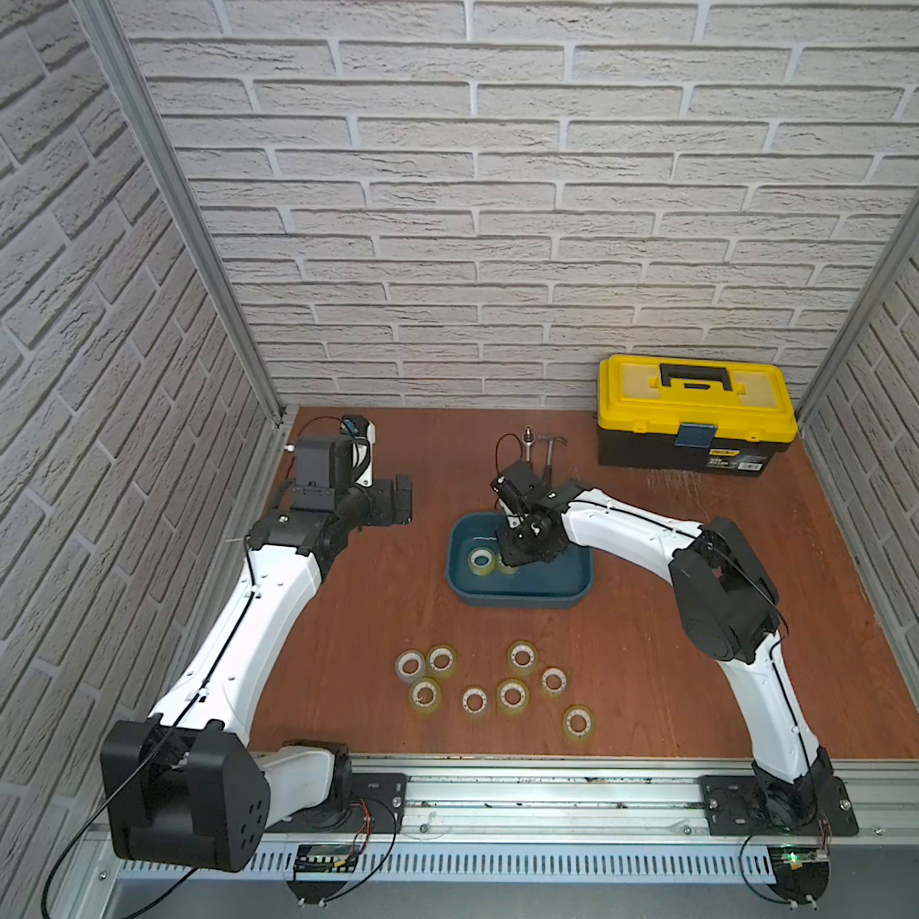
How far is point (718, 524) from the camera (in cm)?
59.5
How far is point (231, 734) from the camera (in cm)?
41.0
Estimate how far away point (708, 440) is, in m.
1.02
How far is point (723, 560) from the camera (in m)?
0.62
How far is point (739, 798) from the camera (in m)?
0.75
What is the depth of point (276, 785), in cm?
52.3
